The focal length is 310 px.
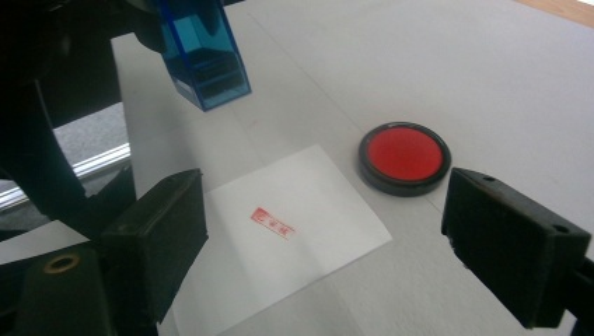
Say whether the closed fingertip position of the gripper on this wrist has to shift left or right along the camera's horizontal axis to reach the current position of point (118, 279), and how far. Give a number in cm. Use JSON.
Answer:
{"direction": "left", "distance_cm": 4.6}

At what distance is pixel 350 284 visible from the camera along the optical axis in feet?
0.619

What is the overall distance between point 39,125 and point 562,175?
0.534 m

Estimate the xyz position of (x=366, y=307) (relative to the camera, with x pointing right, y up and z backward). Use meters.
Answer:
(0.041, -0.083, -0.180)

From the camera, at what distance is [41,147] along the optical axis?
15.09 inches

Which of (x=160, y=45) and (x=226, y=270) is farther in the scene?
(x=226, y=270)

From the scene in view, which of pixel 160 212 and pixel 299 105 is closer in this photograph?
pixel 160 212

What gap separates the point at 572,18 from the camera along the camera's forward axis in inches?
13.59

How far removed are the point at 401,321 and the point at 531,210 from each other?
129 mm

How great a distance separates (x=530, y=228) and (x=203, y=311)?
18.0 cm

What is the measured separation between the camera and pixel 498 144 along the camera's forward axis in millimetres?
245

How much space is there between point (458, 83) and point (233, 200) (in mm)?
244

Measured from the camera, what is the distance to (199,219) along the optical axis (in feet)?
0.310

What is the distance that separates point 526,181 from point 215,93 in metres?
0.228

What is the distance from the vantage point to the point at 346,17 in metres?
0.408

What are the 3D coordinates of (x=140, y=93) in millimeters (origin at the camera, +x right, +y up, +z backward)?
(-179, 85, -348)

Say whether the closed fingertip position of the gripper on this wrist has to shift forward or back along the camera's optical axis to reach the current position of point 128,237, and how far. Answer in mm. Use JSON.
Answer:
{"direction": "back", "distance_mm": 50}

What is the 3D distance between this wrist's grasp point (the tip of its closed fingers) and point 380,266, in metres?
0.109

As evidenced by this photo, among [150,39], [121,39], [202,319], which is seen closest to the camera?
[150,39]

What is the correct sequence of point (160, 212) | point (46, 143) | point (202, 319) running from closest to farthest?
1. point (160, 212)
2. point (202, 319)
3. point (46, 143)

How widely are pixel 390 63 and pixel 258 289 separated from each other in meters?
0.268

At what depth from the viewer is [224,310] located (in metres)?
0.188

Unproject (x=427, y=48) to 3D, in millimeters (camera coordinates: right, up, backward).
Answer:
(149, 135, -343)

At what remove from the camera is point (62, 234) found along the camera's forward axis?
0.273m

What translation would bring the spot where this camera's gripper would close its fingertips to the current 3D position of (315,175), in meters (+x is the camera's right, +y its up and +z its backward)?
(0.007, 0.000, -0.134)

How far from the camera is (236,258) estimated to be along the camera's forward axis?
0.684 feet
